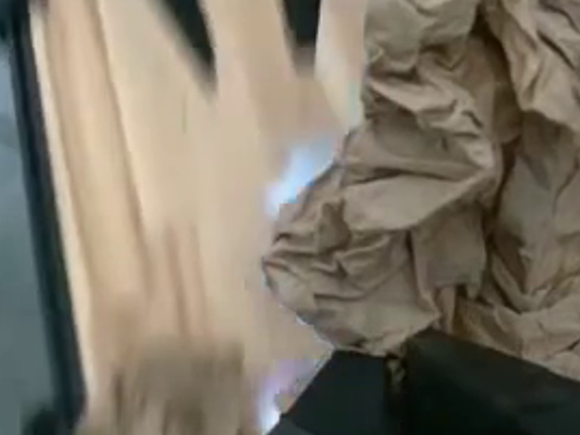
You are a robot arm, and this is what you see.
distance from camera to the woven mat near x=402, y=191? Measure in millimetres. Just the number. no woven mat in this image
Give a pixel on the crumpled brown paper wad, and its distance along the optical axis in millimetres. x=531, y=165, 106 mm
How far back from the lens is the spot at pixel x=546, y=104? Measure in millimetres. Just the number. 98
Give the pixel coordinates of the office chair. not visible
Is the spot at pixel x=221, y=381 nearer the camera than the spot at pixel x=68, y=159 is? yes
